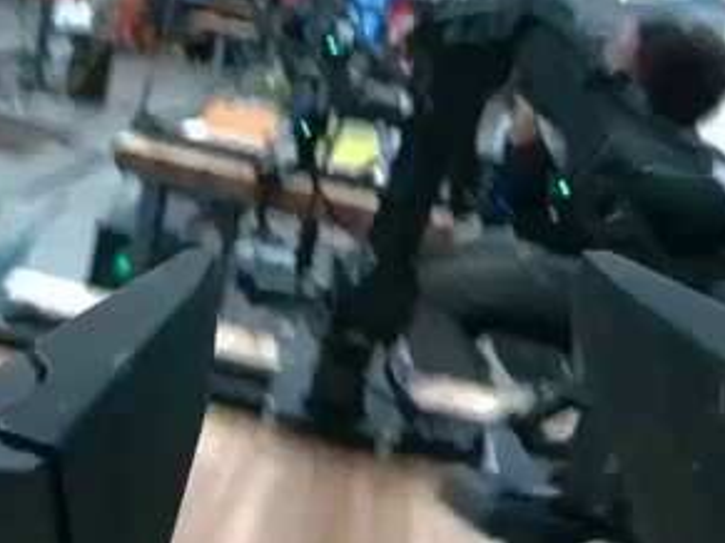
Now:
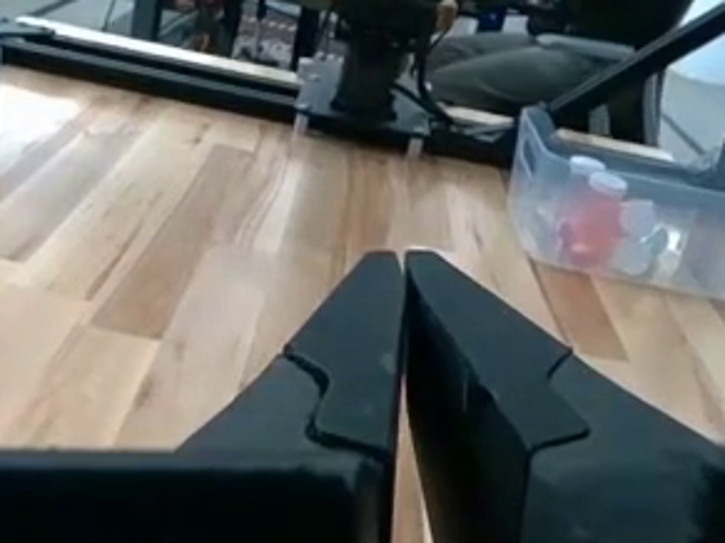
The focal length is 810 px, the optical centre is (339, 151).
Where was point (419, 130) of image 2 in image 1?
[388, 434]
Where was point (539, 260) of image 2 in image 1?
out of view
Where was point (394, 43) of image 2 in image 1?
[365, 344]
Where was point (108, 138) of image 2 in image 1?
hidden
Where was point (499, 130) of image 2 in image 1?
[473, 425]
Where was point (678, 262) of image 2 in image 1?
out of view
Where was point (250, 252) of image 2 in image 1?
out of view
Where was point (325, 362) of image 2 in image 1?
on the gripper
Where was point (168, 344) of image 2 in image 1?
out of view
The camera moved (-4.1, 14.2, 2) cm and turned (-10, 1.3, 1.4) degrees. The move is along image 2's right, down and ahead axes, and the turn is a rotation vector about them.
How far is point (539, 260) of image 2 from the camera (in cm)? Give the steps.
Match in image 1: out of view, so can't triangulate
Depth ≈ 60.4 cm
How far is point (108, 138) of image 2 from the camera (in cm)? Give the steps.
Match in image 1: hidden, so can't triangulate
Depth ≈ 66.2 cm
